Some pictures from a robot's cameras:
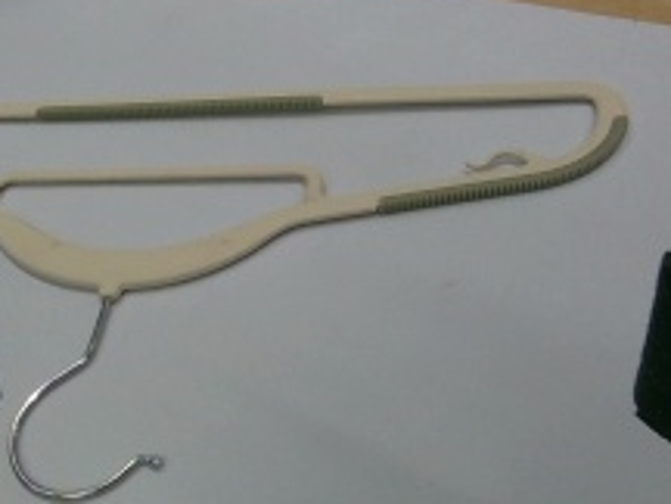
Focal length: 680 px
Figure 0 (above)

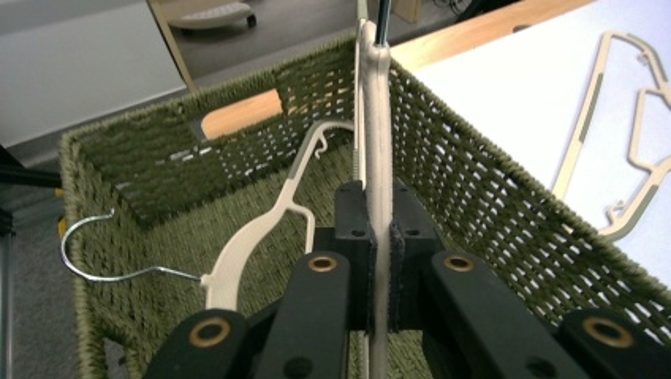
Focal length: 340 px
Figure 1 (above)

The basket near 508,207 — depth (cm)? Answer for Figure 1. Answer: It's 23.2 cm away.
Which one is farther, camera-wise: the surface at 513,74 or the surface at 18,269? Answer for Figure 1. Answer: The surface at 18,269 is more distant.
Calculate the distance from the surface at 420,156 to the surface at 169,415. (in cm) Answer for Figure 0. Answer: Roughly 15.7 cm in a straight line.
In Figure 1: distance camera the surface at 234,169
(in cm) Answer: The surface at 234,169 sits about 34.5 cm away.
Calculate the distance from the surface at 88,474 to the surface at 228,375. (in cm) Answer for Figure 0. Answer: About 5.3 cm.
